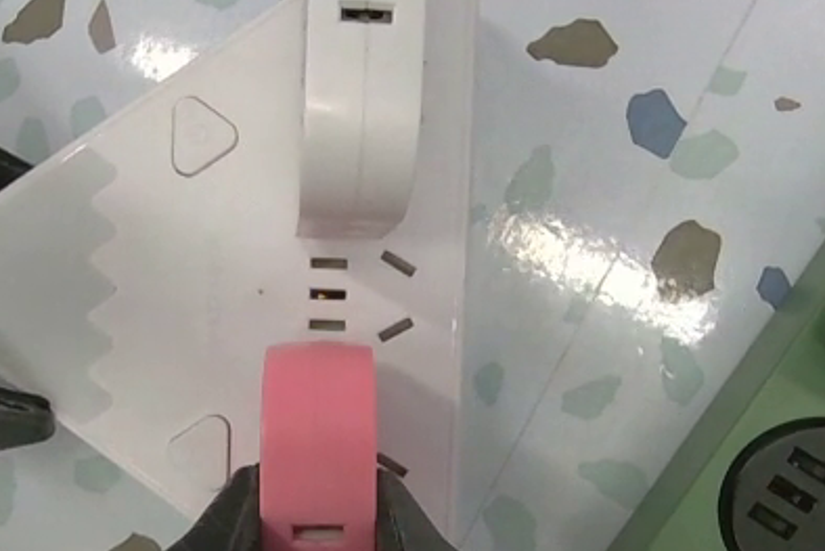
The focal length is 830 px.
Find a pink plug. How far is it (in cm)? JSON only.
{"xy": [319, 545], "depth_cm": 11.4}
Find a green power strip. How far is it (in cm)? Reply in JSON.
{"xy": [813, 485], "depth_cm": 15.5}
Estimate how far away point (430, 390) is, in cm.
17.1
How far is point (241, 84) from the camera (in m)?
0.167
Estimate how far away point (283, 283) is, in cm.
17.0
